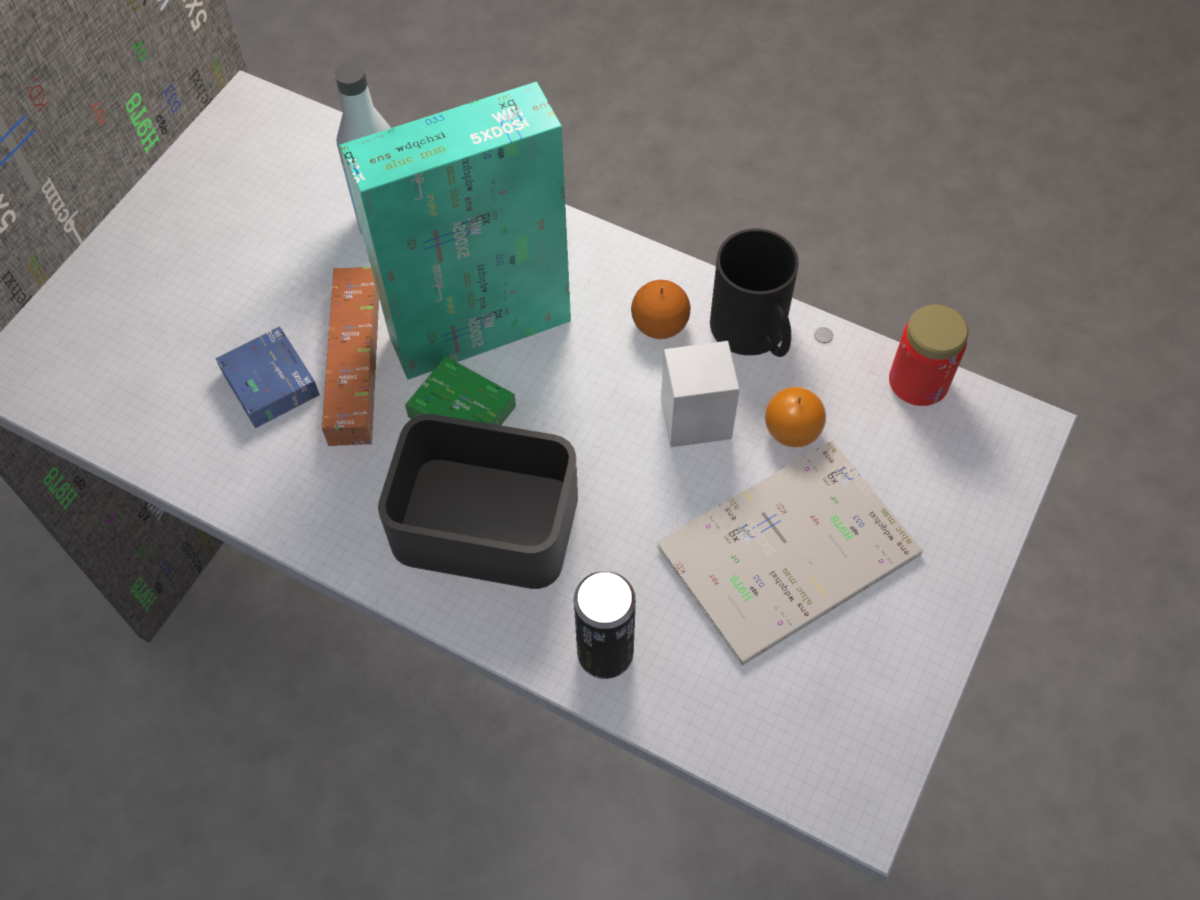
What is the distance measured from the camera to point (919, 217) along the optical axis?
2.390m

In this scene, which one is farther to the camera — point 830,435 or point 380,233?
point 830,435

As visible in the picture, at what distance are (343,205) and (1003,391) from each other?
2.496 ft

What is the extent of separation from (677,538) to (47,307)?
0.739 metres

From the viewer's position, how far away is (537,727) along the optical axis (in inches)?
75.78

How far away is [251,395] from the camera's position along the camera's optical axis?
1.340 m

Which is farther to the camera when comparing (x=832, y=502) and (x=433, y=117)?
(x=832, y=502)

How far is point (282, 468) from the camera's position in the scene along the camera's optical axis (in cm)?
133.0

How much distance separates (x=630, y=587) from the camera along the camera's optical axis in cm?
111.9

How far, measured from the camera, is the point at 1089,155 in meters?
2.460

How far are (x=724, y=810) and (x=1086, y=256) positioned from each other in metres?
1.206

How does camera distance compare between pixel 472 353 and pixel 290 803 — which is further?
pixel 290 803

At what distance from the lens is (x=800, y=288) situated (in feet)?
7.589

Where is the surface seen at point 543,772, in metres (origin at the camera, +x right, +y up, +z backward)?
(-0.082, -0.467, -1.892)

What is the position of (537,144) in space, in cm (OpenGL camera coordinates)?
(-5.6, 27.2, -116.3)

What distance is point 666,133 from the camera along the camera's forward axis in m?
2.495

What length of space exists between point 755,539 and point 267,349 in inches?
21.39
